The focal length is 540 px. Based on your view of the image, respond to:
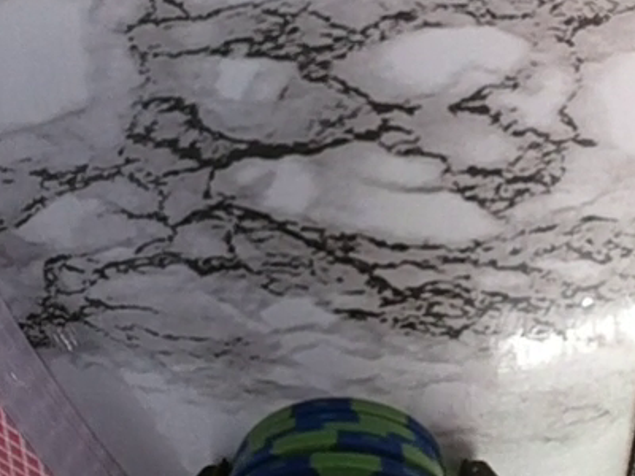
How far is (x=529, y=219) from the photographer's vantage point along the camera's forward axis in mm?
77

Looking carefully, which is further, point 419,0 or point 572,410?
point 572,410

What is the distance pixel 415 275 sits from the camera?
8.1cm

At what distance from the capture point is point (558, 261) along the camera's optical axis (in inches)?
3.12

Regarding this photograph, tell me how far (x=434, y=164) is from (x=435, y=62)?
1.5 centimetres

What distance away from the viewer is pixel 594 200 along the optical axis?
76 millimetres

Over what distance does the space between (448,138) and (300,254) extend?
28mm

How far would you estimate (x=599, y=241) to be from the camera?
78 mm

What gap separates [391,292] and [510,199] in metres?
0.023

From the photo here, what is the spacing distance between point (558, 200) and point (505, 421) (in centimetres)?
4.2

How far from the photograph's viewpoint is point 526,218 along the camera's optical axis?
0.077 meters

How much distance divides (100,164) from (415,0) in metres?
0.052

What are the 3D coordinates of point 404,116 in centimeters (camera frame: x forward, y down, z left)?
(7.3, -1.7, -1.2)

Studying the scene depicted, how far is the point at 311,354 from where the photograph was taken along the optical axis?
87 millimetres

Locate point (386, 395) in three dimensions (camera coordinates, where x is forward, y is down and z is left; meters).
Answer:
(0.089, 0.027, -0.012)

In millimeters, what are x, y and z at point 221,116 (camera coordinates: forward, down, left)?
(75, -17, 14)

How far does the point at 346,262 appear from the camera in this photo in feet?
0.266

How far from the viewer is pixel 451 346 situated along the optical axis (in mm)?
85

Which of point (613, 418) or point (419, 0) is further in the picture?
point (613, 418)

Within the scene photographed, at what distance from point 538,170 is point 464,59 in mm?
20
